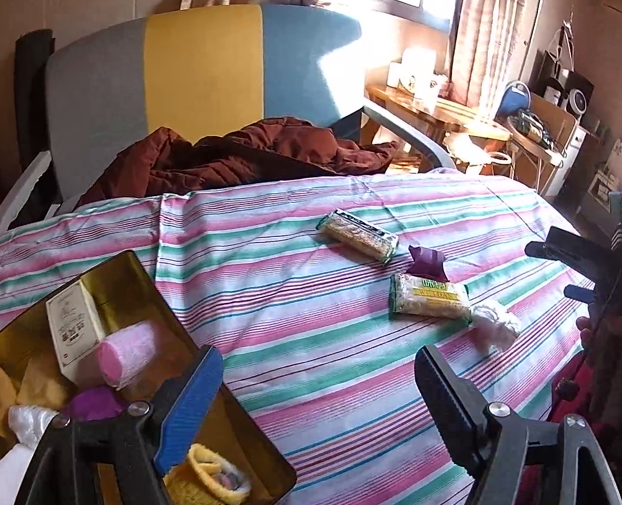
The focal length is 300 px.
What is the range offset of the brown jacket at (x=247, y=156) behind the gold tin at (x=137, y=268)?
The difference in camera distance, the brown jacket at (x=247, y=156) minus the gold tin at (x=137, y=268), is 27.4 centimeters.
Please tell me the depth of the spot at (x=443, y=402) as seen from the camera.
From where the picture was taken, the spot at (x=443, y=402) is about 8.0 centimeters away.
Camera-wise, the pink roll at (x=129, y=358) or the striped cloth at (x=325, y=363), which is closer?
Looking at the pink roll at (x=129, y=358) and the striped cloth at (x=325, y=363), what sits nearer the lens is the pink roll.
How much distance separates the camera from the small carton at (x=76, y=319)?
The small carton at (x=76, y=319) sits 20.8 centimeters from the camera.
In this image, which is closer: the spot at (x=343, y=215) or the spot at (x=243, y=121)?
Looking at the spot at (x=343, y=215) and the spot at (x=243, y=121), what sits nearer the lens is the spot at (x=343, y=215).
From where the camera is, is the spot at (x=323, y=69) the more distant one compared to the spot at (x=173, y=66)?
yes
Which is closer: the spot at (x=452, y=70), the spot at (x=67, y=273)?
Between the spot at (x=452, y=70) and the spot at (x=67, y=273), the one more in the foreground is the spot at (x=67, y=273).
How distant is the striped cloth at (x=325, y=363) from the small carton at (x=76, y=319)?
The direct distance between the small carton at (x=76, y=319) and the striped cloth at (x=325, y=363) works out to 24.4 centimeters.
